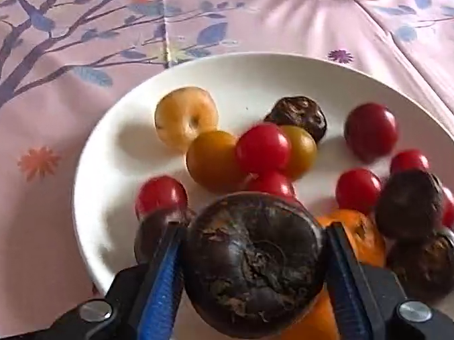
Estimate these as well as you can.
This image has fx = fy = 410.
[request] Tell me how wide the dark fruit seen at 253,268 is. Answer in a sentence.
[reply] The estimated width of the dark fruit seen at 253,268 is 3.8 centimeters.
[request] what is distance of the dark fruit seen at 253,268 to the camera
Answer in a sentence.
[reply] Relative to the camera, the dark fruit seen at 253,268 sits at a depth of 10.3 centimeters.
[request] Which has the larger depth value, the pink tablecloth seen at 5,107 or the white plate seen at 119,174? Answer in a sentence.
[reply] Looking at the pink tablecloth seen at 5,107 and the white plate seen at 119,174, the one further back is the pink tablecloth.
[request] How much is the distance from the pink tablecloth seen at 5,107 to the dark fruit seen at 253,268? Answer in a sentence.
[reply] A straight line from the pink tablecloth seen at 5,107 to the dark fruit seen at 253,268 would be 30.1 centimeters long.
